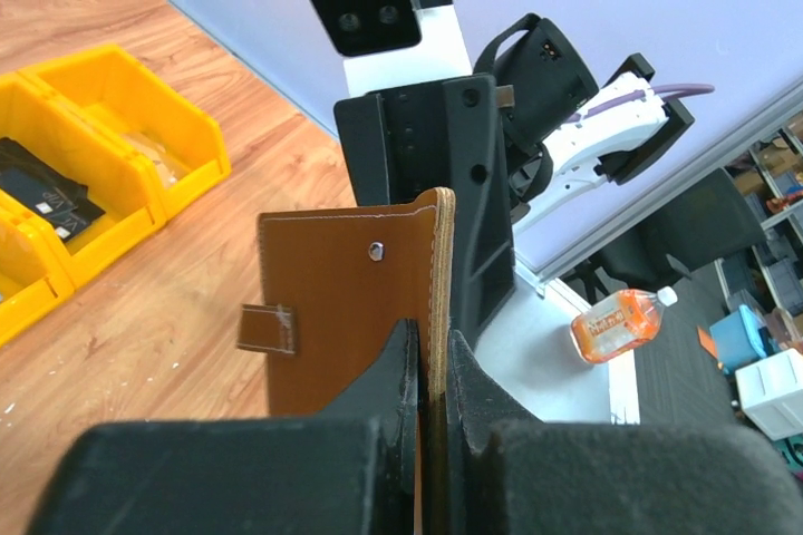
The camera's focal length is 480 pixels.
Am I right that the orange bottle is wider than 0.22 m? (Y/N) -> N.
Any idea how far the card holder at (355,262) is from the orange bottle at (618,326) in m? Leave out the unit. -> 0.792
How long is the orange bottle at its longest point in m? Leave out the unit. -> 0.202
How much distance separates the camera from the card holder in m? Leave out the unit. -> 0.168
